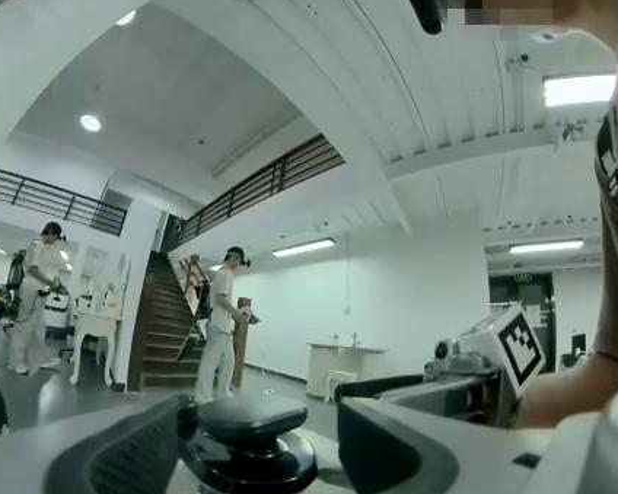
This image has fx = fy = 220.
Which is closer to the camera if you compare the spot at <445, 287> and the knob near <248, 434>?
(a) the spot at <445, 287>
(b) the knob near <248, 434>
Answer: (b)
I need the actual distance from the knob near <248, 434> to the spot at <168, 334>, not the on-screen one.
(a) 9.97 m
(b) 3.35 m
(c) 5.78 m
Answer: (b)
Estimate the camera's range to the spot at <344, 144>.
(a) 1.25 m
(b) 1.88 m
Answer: (b)
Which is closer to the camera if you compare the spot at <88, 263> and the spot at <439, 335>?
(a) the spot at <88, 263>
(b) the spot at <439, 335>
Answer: (b)
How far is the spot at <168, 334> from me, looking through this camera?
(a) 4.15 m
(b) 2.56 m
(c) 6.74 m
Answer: (b)
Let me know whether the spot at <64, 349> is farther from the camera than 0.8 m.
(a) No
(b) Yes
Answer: (b)
